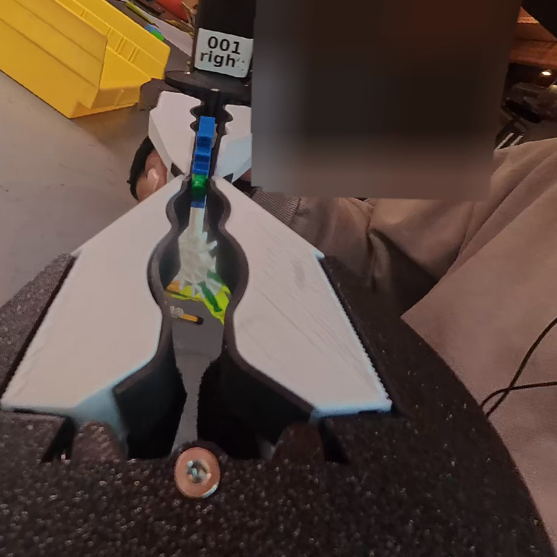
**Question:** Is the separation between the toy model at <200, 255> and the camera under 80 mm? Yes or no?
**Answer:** No

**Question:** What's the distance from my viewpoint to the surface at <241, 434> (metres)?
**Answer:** It's roughly 0.224 m from the lens.

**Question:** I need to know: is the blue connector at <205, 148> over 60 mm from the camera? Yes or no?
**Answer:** Yes

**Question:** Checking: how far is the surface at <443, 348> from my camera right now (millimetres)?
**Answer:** Somewhere near 317 mm.

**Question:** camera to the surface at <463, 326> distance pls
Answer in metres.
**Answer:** The surface at <463, 326> sits about 0.317 m away.

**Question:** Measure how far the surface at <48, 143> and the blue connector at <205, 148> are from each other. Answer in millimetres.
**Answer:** Roughly 279 mm.

